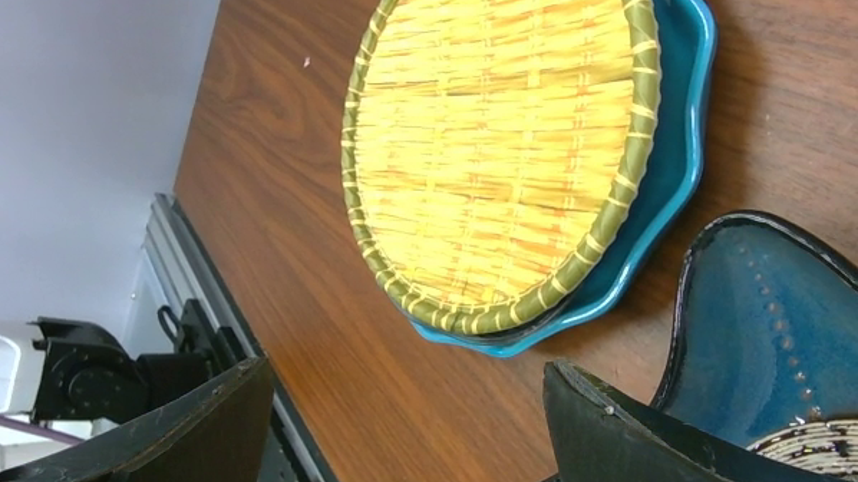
Find: distance between gripper tips and the blue plate seen at 672,180. Roughly is fine. Tell me briefly.
From the fingertips, the distance to the blue plate seen at 672,180 comes to 4 in.
Find: distance between gripper tips and the woven plate seen at 502,101. Roughly is fine. Tell me briefly.
From the fingertips, the distance to the woven plate seen at 502,101 comes to 6 in.
